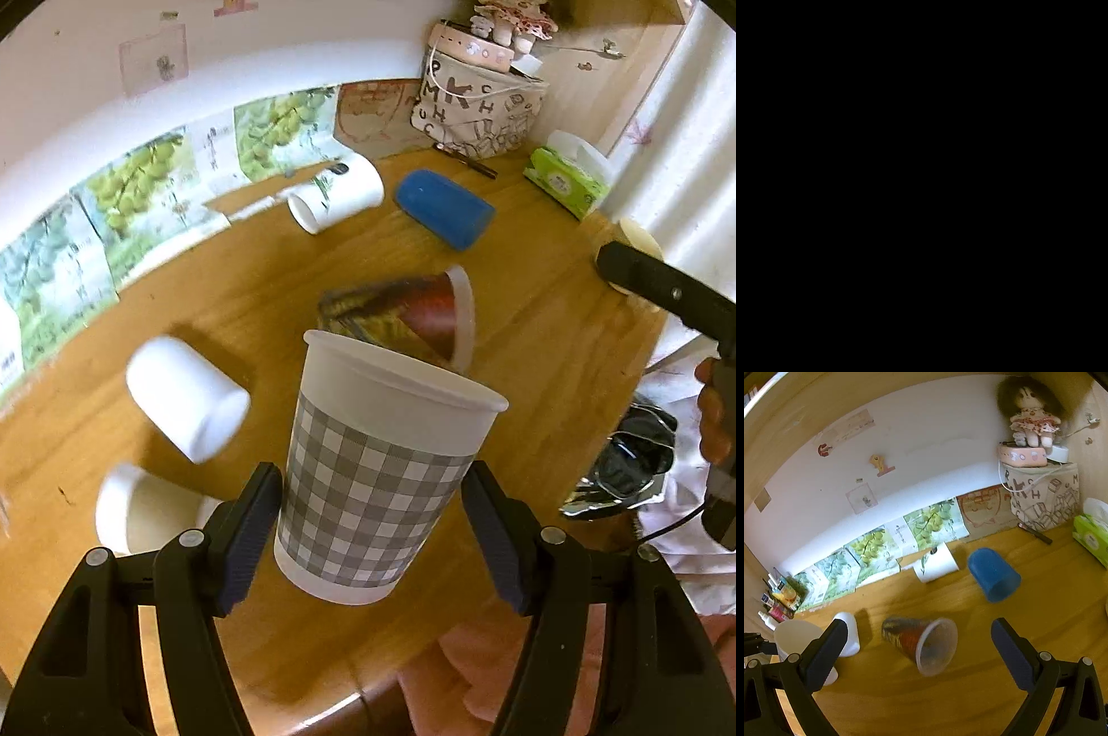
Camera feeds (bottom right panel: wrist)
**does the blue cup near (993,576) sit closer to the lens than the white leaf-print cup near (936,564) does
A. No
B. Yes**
B

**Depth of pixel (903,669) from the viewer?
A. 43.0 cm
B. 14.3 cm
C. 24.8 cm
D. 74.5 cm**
C

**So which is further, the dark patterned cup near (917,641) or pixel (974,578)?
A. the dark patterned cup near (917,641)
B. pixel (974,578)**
B

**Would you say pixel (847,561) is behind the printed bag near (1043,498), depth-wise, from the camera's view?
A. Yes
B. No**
A

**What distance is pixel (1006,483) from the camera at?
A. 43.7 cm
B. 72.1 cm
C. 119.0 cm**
A

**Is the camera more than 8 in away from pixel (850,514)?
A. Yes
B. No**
A

